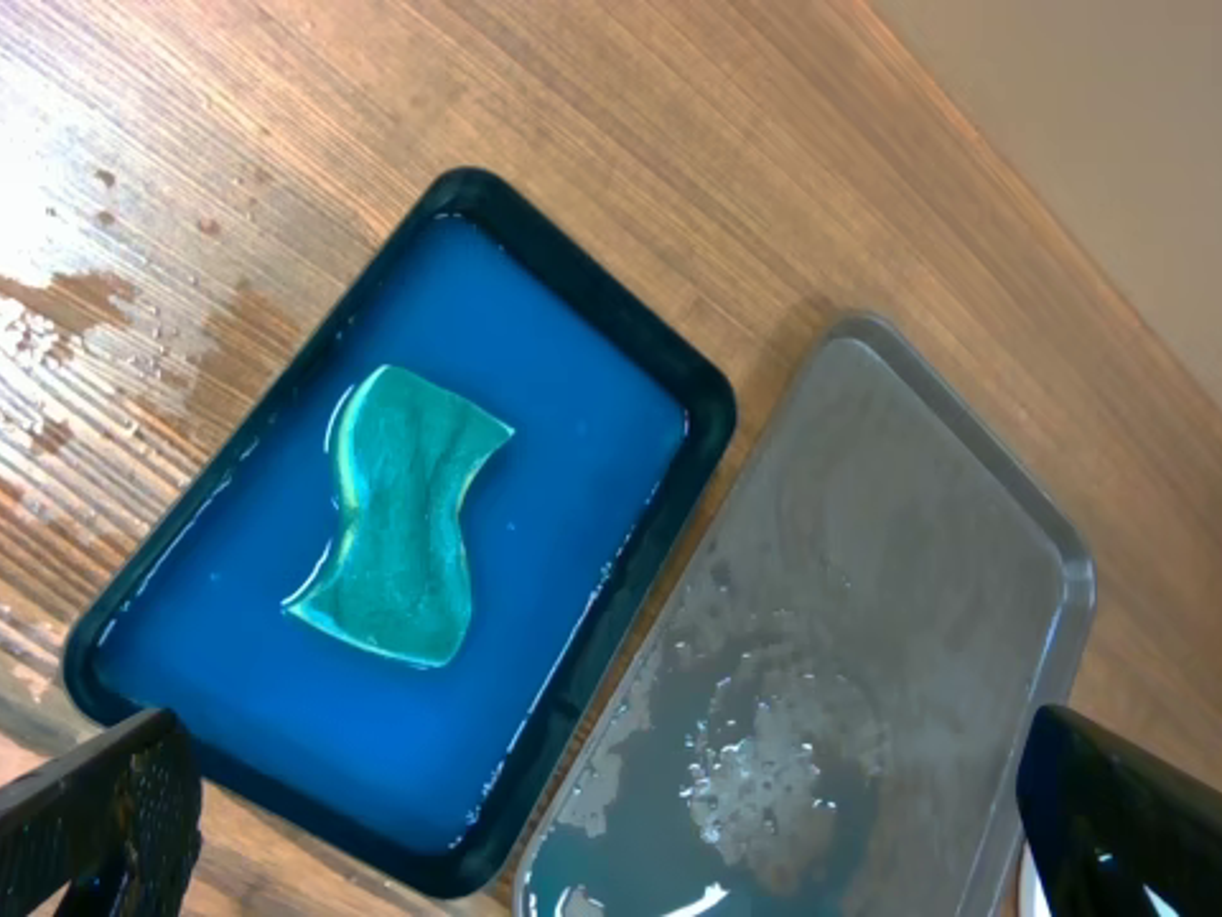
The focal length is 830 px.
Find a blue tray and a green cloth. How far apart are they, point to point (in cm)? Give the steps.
Blue tray: at (400, 755), depth ~ 35.8 cm
Green cloth: at (413, 436), depth ~ 36.1 cm
Offset in the image plane ~ 13.8 cm
Depth offset = 36.1 - 35.8 = 0.3 cm
Distance = sqrt(offset in the image plane**2 + depth offset**2) = sqrt(13.8**2 + 0.3**2) = 13.8 cm
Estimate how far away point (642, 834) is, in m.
0.406
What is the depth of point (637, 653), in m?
0.417
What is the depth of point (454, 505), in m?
0.371
